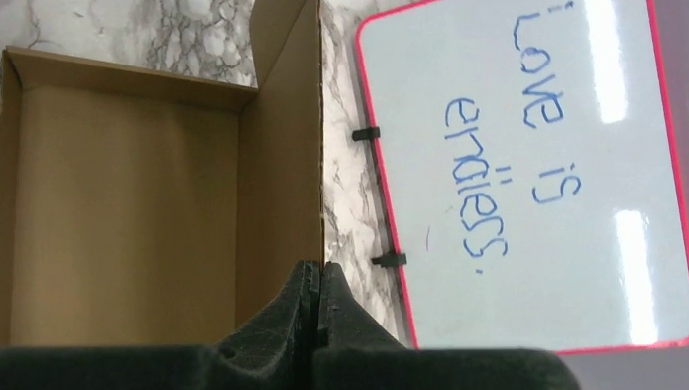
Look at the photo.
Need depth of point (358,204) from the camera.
518mm or so.
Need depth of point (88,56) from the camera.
369mm or so.
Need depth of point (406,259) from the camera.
509mm or so.
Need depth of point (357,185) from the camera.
519mm or so.
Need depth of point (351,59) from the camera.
530mm or so.
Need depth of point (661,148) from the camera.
435mm or so.
